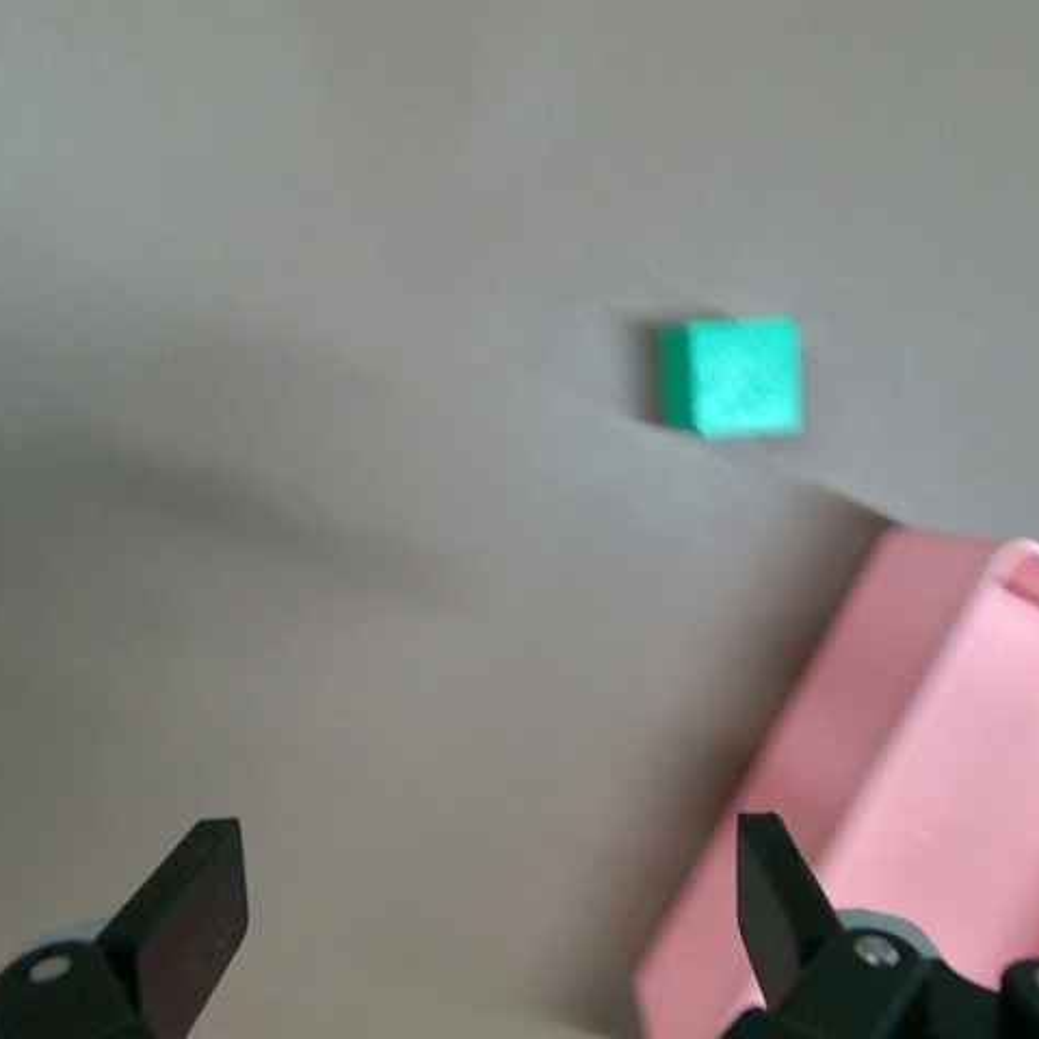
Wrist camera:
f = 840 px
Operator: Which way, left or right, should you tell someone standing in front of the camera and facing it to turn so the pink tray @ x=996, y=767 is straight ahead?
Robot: Left.
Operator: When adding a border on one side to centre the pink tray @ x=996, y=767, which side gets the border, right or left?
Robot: Right.
